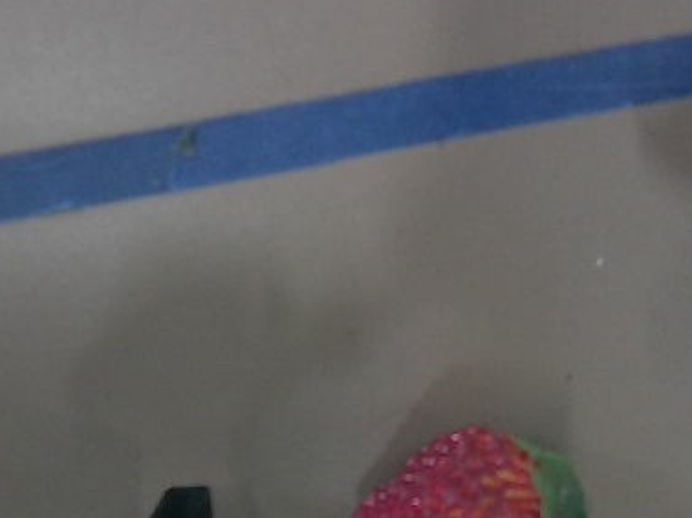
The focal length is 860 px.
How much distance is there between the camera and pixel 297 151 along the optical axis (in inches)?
5.17

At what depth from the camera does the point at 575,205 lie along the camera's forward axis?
13.8cm

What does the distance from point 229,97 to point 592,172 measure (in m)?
0.058

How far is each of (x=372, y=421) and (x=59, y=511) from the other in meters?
0.056

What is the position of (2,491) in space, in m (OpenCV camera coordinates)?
(-0.058, 0.039, 0.146)

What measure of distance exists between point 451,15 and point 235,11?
0.102 ft

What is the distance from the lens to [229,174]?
0.432 feet

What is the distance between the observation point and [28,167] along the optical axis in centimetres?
13.0

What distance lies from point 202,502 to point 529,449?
54mm

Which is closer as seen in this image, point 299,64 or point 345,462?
point 299,64

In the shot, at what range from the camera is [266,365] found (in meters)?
0.143

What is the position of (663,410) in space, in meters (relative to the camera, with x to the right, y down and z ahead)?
(0.058, 0.028, 0.152)

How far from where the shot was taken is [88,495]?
0.148m

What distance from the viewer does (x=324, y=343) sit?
5.61 inches

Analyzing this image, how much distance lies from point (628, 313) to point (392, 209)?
4.6 centimetres

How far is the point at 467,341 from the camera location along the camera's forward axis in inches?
5.69

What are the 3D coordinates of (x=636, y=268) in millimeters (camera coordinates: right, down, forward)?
(49, 2, 142)

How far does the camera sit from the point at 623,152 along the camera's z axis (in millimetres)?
136
